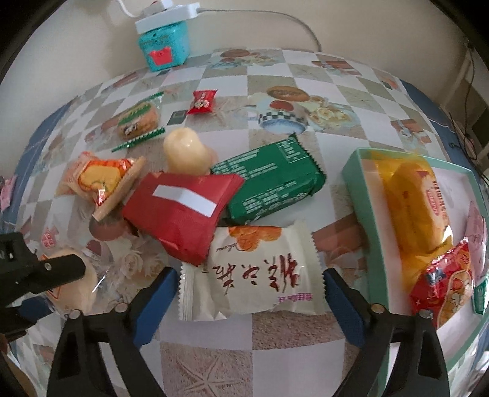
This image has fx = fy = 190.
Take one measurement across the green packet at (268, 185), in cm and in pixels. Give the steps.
Physical span ≈ 4.6 cm
Edges: (254, 149), (279, 210)
Apparent span = √((279 - 254)² + (210 - 149)²) = 66 px
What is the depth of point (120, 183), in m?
0.124
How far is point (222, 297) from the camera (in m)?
0.099
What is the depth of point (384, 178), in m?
0.126
